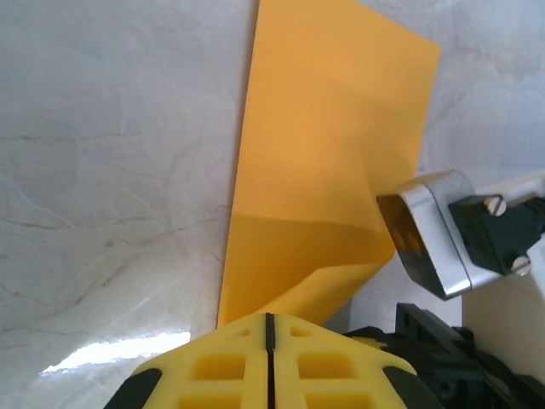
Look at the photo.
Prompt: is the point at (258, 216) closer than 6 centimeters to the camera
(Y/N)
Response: N

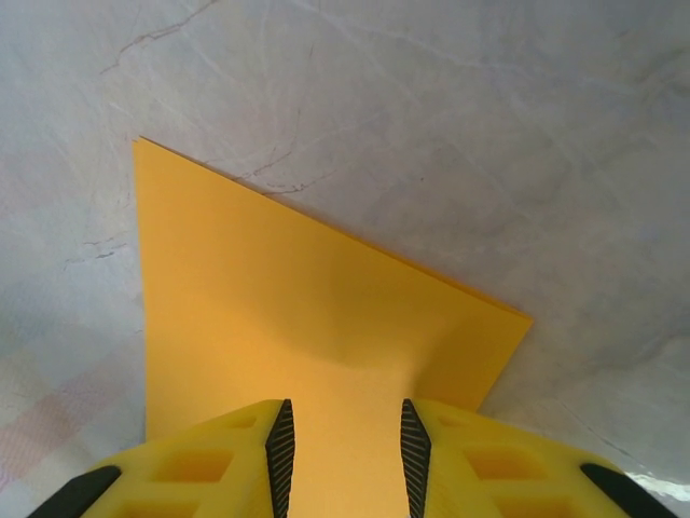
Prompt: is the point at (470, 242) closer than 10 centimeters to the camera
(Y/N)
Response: Y

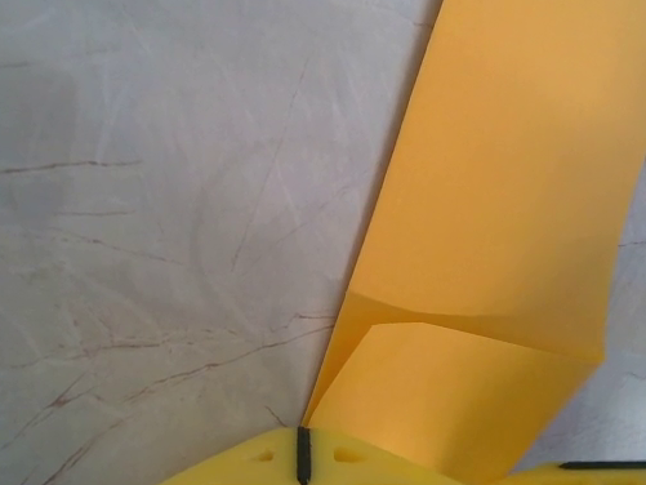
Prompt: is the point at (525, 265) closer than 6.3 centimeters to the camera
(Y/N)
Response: N

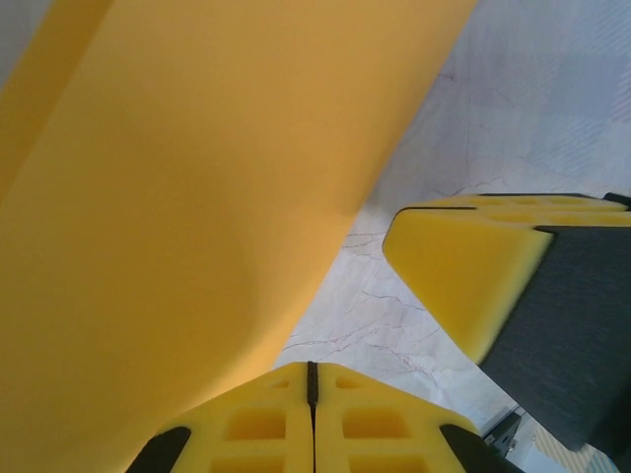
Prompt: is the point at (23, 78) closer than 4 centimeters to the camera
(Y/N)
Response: N

